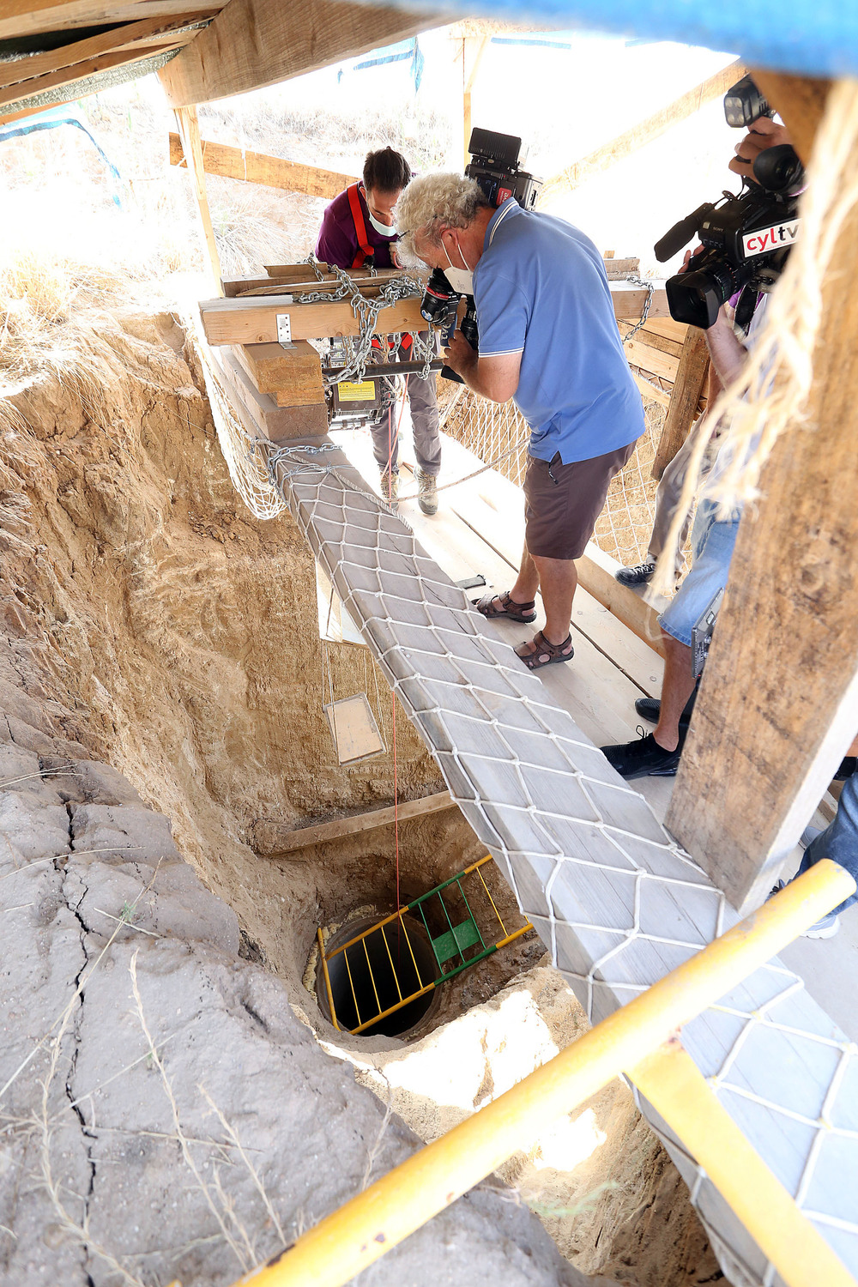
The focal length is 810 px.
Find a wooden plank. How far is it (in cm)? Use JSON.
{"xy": [342, 317], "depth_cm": 266.2}
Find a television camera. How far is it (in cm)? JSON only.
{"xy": [736, 228], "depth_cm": 198.0}
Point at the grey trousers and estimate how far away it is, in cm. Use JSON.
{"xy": [673, 497], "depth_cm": 272.5}
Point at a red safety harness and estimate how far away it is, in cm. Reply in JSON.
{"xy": [359, 226], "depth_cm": 351.4}
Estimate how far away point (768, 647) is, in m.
1.386
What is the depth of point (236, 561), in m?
4.636
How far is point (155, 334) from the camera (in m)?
4.392
